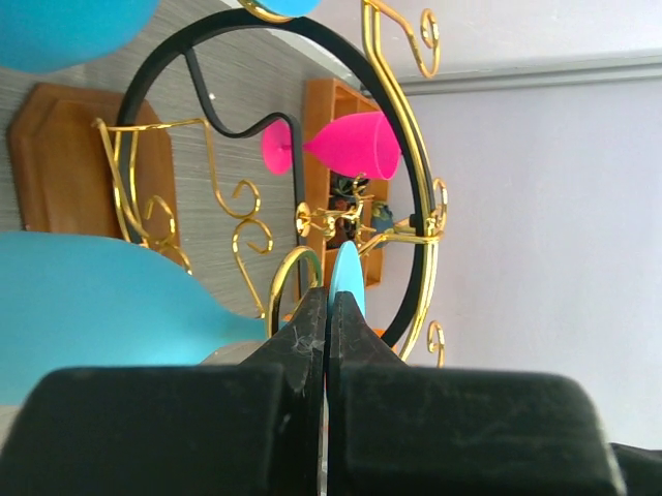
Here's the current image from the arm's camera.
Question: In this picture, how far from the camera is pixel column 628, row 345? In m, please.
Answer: The camera is 0.671 metres from pixel column 628, row 345.

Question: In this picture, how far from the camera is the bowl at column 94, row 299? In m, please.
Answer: The camera is 0.157 metres from the bowl at column 94, row 299.

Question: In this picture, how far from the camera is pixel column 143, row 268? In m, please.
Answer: The camera is 0.171 metres from pixel column 143, row 268.

